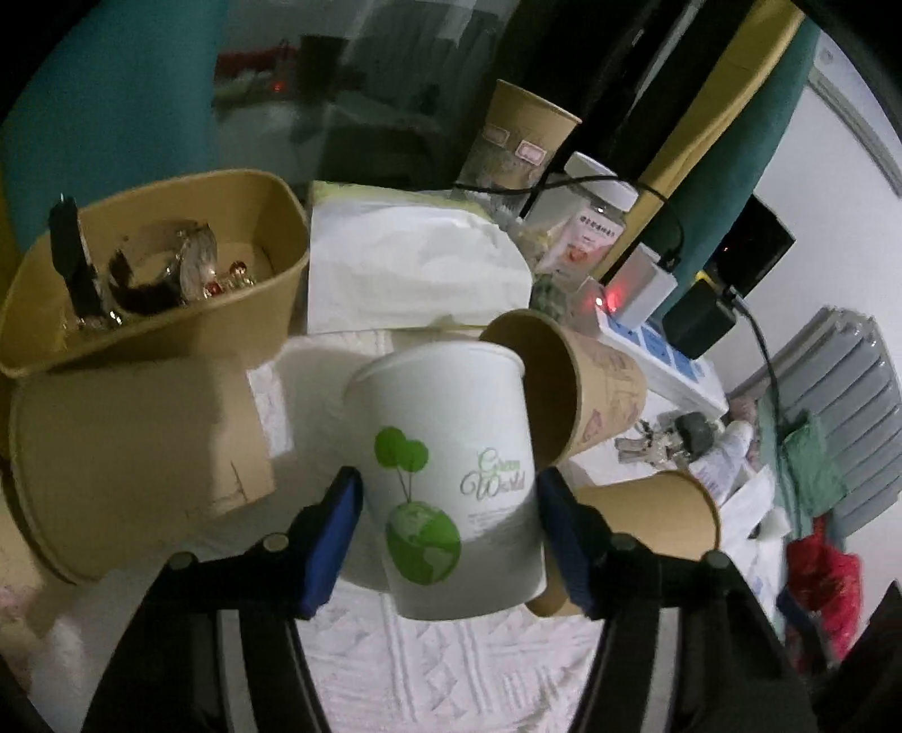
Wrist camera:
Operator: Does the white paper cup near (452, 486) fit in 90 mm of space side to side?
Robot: yes
